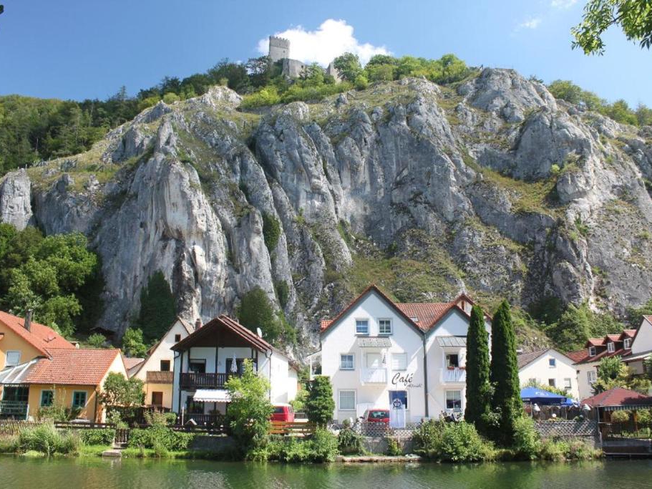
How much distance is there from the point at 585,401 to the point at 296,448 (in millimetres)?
19516

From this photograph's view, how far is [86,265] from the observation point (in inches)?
2730

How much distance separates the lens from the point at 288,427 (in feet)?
104

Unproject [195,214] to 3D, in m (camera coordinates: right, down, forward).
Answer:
(-16.14, -3.70, 70.18)

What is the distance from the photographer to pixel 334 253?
78372 mm

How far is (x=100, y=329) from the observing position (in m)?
65.5

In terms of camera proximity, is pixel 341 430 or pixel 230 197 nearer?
pixel 341 430

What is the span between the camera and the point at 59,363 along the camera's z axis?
38.7 meters

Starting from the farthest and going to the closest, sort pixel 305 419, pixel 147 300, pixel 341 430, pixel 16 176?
pixel 16 176 > pixel 147 300 > pixel 305 419 > pixel 341 430

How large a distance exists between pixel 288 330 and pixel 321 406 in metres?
36.0

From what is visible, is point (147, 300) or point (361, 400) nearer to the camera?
point (361, 400)

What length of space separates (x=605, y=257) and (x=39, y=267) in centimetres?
7119

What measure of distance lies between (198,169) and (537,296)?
47977 millimetres

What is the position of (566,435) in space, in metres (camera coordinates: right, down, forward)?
(13.40, 10.65, 31.68)

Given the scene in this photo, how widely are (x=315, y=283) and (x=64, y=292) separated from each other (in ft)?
99.9

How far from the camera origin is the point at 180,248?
68.9 meters

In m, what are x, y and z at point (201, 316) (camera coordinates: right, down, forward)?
(-14.55, 8.36, 66.55)

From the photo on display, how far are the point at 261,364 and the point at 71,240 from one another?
44.1 meters

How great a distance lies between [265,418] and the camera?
30448mm

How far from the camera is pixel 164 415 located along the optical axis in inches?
1307

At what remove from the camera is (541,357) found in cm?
5228

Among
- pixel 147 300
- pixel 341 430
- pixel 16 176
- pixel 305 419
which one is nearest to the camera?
pixel 341 430

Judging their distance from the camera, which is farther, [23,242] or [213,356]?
[23,242]
